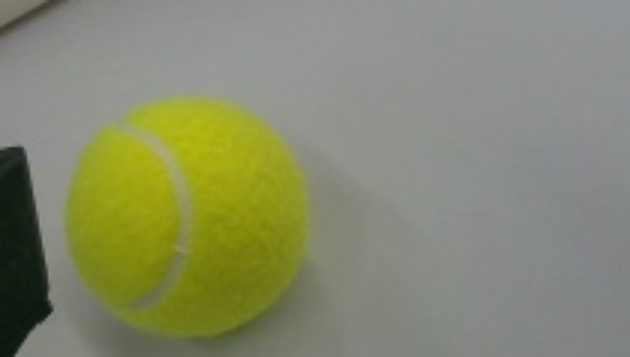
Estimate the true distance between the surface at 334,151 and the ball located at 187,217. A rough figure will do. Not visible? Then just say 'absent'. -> About 9 centimeters
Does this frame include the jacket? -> No
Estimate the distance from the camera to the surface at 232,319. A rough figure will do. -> About 17 centimeters
